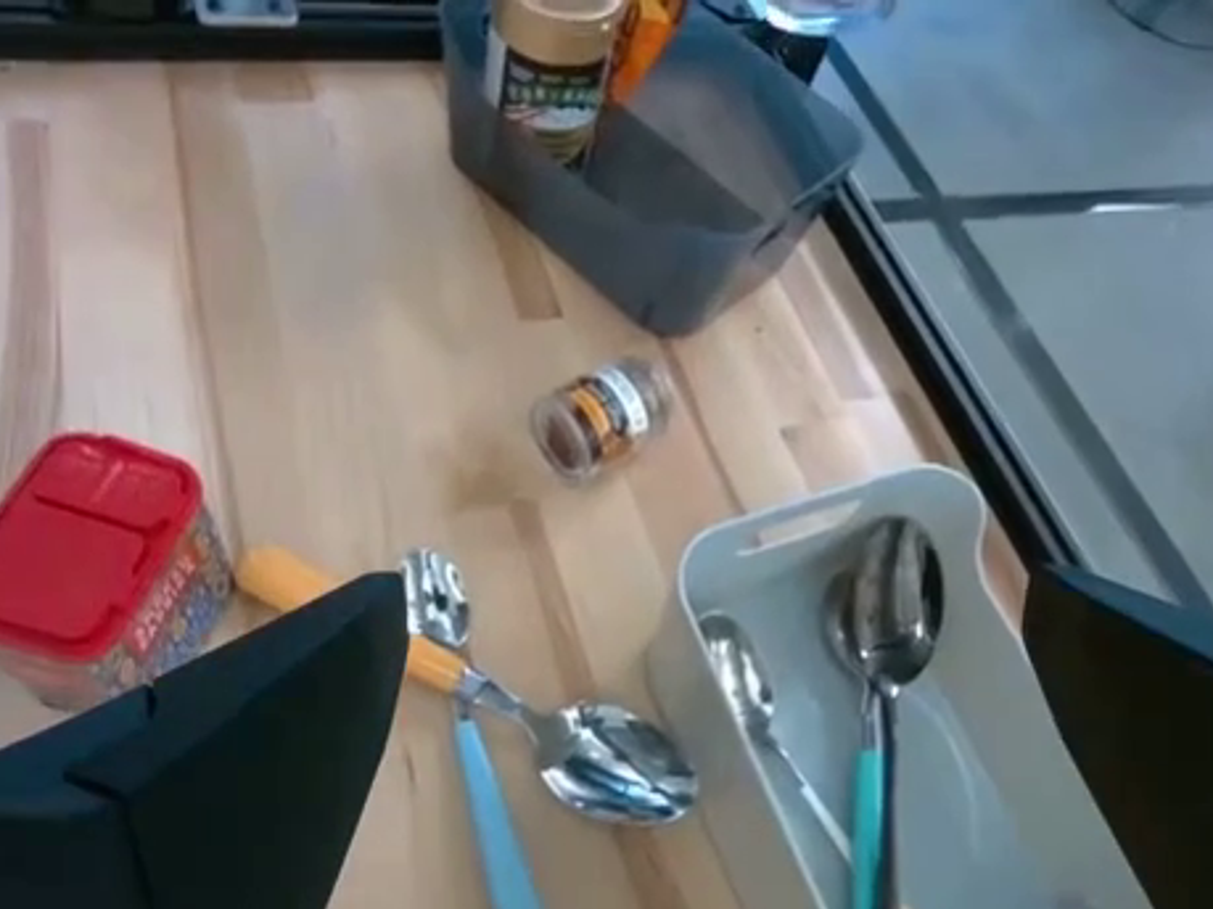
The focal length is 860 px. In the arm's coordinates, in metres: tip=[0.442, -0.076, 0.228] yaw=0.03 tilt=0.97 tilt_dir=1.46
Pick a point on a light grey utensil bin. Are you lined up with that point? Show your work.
Light grey utensil bin: pixel (994, 794)
Spot straight below the gripper: (554, 891)
Offset right in the picture ≈ 0.181 m
Offset up in the picture ≈ 0.044 m
Picture right, in the arm's axes = (cos(yaw), sin(yaw)) = (cos(0.03), sin(0.03)) = (1.000, 0.030)
Picture up, in the arm's axes = (-sin(yaw), cos(yaw)) = (-0.030, 1.000)
Move = offset right * picture right + offset up * picture up = 0.181 * (1.000, 0.030) + 0.044 * (-0.030, 1.000) = (0.180, 0.049) m
Goal = tip + move = (0.442, -0.076) + (0.180, 0.049) = (0.622, -0.027) m
Length of the move = sqrt(0.180^2 + 0.049^2) = 0.187 m
Lined up (within 0.02 m)? 0.187 >= 0.02, so no
